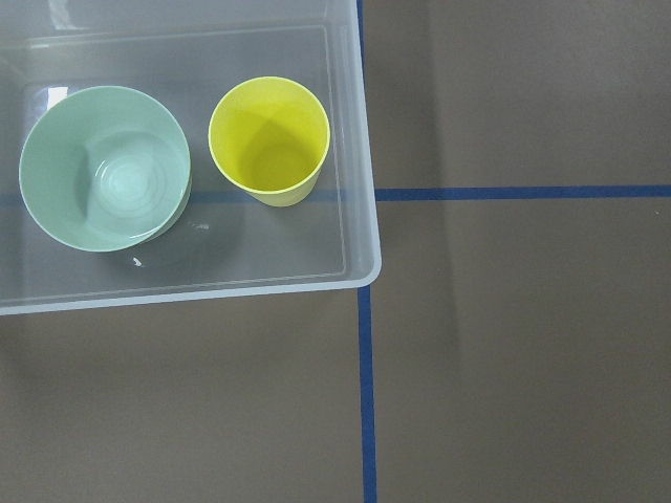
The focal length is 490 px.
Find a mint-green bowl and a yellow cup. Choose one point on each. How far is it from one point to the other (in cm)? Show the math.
Mint-green bowl: at (106, 165), depth ≈ 39.0 cm
Yellow cup: at (268, 135), depth ≈ 37.9 cm
Gap across the image ≈ 13.3 cm
Depth gap = 39.0 - 37.9 = 1.1 cm
Straight-line distance = sqrt(gap across the image^2 + depth gap^2) = sqrt(13.3^2 + 1.1^2) = 13.3 cm
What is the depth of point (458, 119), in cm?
40.1
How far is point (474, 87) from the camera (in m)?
0.405
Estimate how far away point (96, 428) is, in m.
0.365
